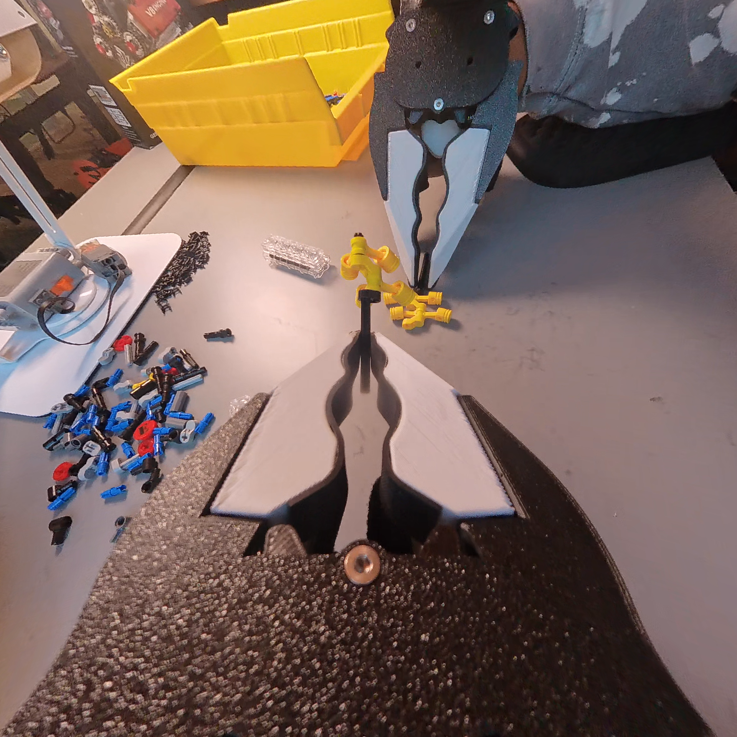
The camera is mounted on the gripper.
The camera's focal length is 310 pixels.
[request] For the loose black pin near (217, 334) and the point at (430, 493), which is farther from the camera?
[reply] loose black pin near (217, 334)
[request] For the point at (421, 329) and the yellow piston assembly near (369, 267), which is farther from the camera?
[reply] point at (421, 329)
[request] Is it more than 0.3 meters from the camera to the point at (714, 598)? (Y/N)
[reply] N
